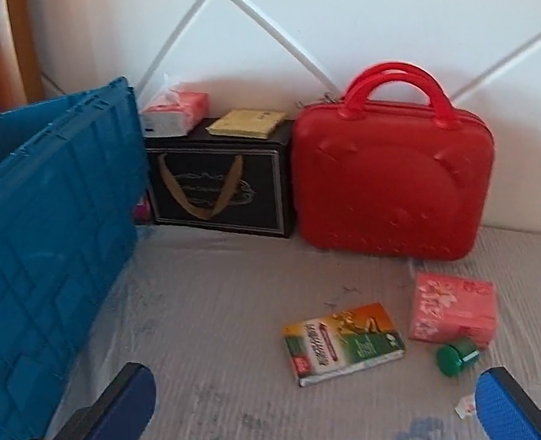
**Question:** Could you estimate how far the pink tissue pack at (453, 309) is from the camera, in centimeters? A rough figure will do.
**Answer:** 45 centimeters

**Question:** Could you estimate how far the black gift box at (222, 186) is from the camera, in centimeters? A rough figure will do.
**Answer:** 65 centimeters

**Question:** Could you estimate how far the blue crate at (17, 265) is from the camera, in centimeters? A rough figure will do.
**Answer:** 33 centimeters

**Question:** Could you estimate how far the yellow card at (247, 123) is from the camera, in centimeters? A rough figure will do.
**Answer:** 63 centimeters

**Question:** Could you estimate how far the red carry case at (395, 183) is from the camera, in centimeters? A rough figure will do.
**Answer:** 51 centimeters

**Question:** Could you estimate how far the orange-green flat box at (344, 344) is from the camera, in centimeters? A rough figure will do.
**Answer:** 46 centimeters

